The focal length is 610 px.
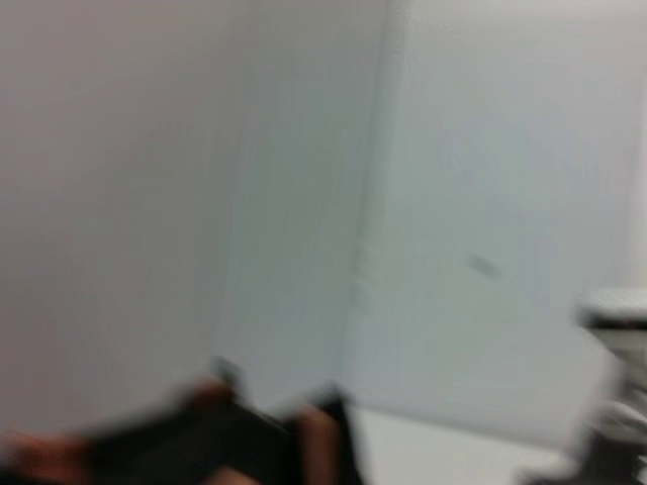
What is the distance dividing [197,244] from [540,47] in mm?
622

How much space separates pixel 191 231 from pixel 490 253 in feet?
1.712

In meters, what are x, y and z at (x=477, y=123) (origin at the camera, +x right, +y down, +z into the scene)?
(0.253, -0.192, 0.974)

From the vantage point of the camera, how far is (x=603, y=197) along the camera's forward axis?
0.923 m

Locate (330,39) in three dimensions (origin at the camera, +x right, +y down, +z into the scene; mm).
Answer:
(18, -274, 826)

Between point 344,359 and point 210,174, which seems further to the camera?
point 344,359

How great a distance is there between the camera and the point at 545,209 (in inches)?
37.33

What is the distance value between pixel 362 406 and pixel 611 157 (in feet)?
1.815

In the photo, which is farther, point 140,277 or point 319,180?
point 319,180

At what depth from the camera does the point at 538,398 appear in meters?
0.957

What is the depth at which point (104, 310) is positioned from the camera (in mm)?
569

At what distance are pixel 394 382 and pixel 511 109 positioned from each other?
0.476 metres

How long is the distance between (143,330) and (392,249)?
517 mm

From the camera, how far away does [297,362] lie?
0.831 meters

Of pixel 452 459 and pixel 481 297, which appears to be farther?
pixel 481 297

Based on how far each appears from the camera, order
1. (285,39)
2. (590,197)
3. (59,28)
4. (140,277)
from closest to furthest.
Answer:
(59,28) < (140,277) < (285,39) < (590,197)

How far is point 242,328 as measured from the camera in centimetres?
72.8

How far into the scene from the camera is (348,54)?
0.862 m

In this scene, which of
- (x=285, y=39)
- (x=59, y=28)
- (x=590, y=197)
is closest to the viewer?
(x=59, y=28)

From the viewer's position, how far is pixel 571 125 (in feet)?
3.064

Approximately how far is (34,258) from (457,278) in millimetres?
667

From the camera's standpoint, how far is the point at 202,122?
652mm

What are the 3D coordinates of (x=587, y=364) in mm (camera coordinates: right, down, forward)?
(407, 179, 933)
